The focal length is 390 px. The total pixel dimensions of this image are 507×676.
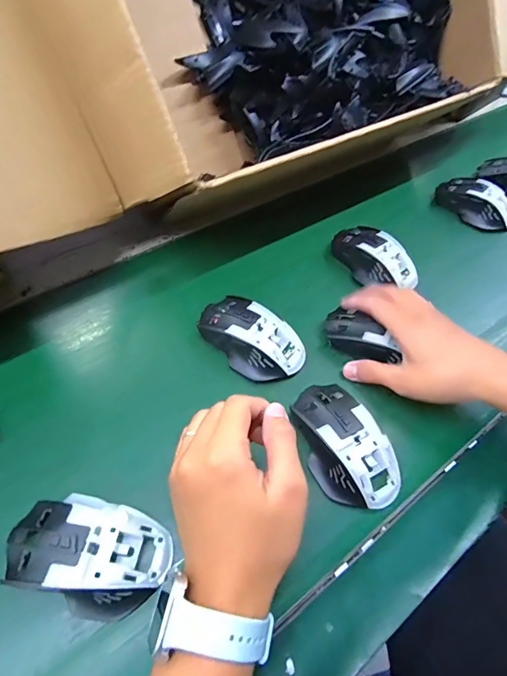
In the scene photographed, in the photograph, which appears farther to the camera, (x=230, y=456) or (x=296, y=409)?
(x=296, y=409)

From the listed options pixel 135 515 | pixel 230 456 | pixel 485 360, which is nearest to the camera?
pixel 230 456

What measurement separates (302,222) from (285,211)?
40 mm

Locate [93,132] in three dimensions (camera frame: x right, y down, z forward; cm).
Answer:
(-16.8, -21.6, 41.1)

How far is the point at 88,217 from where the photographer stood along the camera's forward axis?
381 mm

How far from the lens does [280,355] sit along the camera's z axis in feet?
1.274

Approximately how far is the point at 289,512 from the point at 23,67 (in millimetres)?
428

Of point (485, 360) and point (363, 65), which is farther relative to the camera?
point (363, 65)

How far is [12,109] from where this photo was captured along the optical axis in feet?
1.080

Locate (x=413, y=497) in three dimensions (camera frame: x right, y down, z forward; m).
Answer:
(0.140, 0.140, 0.344)

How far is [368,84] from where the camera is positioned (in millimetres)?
555

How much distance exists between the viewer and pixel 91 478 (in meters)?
0.390

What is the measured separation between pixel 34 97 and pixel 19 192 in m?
0.101

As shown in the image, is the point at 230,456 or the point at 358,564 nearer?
the point at 230,456

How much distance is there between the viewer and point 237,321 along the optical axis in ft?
1.288

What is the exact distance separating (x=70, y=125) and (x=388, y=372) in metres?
0.394

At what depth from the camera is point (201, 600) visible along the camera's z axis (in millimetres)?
228

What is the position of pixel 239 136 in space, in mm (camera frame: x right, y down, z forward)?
(-21, -302, 587)

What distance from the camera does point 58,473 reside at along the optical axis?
0.375 metres

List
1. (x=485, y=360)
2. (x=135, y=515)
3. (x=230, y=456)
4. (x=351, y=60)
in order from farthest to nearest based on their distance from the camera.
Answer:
(x=351, y=60) → (x=485, y=360) → (x=135, y=515) → (x=230, y=456)

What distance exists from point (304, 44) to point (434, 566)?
608mm

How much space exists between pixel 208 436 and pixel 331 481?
137mm

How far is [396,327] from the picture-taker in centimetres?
37.4
